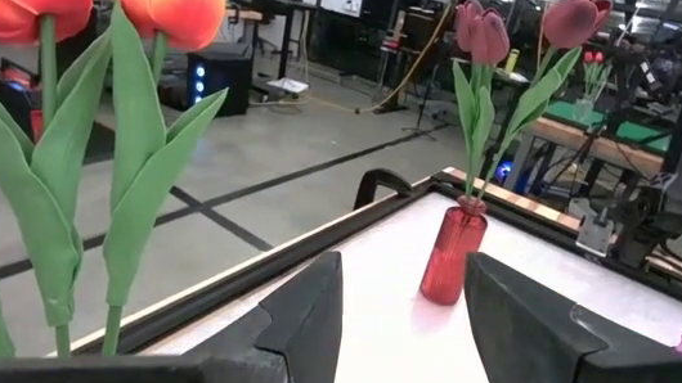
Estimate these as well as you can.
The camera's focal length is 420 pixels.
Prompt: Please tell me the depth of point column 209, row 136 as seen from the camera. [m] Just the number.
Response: 3.1

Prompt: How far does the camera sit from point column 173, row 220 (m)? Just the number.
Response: 2.1

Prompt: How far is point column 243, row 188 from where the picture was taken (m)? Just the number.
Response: 2.5

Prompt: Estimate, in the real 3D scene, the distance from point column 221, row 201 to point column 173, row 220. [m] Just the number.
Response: 0.3

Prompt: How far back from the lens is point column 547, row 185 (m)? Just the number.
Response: 2.7

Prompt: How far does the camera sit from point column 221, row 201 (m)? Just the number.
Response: 2.3

